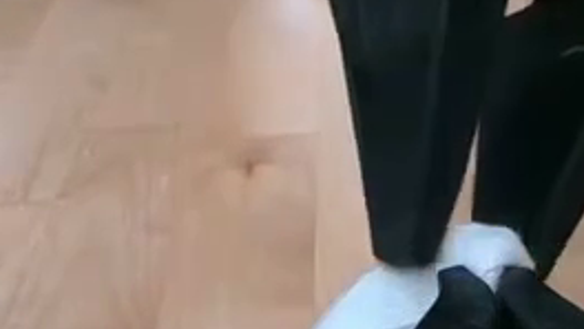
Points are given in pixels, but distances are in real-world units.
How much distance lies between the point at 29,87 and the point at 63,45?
0.037 metres

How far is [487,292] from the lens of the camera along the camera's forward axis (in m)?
0.093

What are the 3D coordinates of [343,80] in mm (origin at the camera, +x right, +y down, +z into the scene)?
(25, -38, 326)

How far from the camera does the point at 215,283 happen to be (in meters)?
0.237

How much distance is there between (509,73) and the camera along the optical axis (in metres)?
0.144

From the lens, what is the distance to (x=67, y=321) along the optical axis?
232 millimetres

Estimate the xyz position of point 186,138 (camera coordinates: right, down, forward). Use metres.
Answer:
(-0.040, -0.010, 0.303)

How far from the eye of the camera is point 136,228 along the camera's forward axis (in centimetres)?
26.3

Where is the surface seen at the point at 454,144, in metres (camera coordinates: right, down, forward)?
(0.026, -0.003, 0.111)

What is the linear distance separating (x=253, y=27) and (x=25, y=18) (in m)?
0.119

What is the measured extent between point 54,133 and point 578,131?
0.242m

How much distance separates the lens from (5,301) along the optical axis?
9.52 inches

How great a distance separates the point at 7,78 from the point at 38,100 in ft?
0.093

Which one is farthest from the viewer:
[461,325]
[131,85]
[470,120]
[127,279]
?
[131,85]

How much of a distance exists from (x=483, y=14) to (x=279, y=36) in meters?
0.259

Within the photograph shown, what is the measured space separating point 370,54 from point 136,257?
15.3 centimetres

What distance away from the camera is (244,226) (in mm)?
257

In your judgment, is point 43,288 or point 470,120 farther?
point 43,288

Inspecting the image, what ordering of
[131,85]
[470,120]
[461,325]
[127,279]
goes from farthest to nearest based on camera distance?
[131,85]
[127,279]
[470,120]
[461,325]

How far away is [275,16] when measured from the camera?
382 mm

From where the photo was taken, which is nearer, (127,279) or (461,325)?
(461,325)

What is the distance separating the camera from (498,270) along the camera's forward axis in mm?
102
